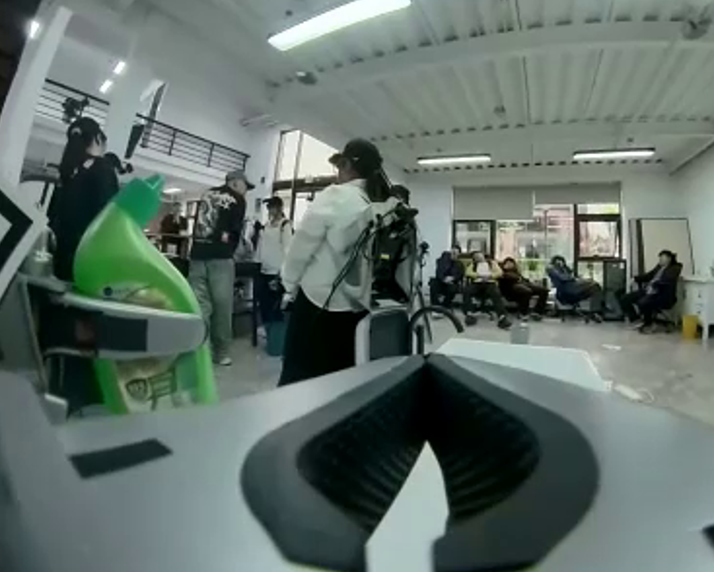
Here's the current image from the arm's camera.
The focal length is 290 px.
Is it more than 4.4 ft from the camera to the spot at pixel (x=442, y=28)?
Options: No | Yes
Yes
Is it more than 6.5 ft from the camera to the spot at pixel (x=368, y=156)?
Options: Yes | No
No
Is it more than 3 ft from the camera to the spot at pixel (x=627, y=382)?
Options: No | Yes
Yes
Is it more than 9 ft from the camera to the spot at pixel (x=378, y=329)?
Options: No | Yes
No
Is it more than 4 ft from the camera to the spot at pixel (x=613, y=374)?
Options: No | Yes
Yes
Is it more than 20 ft from the camera to the spot at pixel (x=621, y=166)?
Options: No | Yes
No
Find the distance between the spot at pixel (x=627, y=382) and the spot at pixel (x=318, y=86).
Options: 6.5 ft | 30.4 ft | 3.0 ft | 14.0 ft
14.0 ft
For this image, determine the depth of the spot at pixel (x=318, y=86).
Options: 15.5 ft | 9.1 ft
9.1 ft
